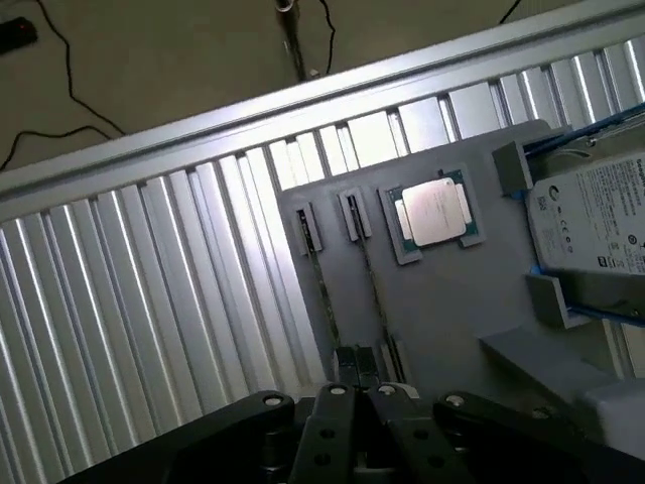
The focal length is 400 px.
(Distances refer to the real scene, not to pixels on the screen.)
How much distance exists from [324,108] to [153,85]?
1.041m

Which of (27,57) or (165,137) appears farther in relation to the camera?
(27,57)

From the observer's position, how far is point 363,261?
29.2 cm

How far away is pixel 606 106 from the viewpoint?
0.293 metres

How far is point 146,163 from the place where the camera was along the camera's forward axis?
30.3 centimetres

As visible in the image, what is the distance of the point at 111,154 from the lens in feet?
0.990

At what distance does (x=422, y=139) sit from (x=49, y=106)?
4.202 feet

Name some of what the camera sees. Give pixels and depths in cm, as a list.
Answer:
- square processor (436,212): 27.6 cm
- grey tray (442,303): 29.0 cm
- hard drive (595,227): 21.5 cm

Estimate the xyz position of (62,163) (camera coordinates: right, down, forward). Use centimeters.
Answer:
(-19.9, -6.4, 30.3)

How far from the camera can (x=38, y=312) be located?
1.010ft

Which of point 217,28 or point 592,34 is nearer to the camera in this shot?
point 592,34

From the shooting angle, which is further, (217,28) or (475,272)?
(217,28)

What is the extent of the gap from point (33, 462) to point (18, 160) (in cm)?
117.2

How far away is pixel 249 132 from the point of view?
0.987 feet

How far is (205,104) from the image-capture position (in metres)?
1.133

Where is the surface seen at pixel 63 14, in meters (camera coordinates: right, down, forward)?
(-0.764, -0.687, 1.163)

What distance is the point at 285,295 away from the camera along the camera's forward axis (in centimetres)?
30.2

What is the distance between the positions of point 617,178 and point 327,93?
194mm
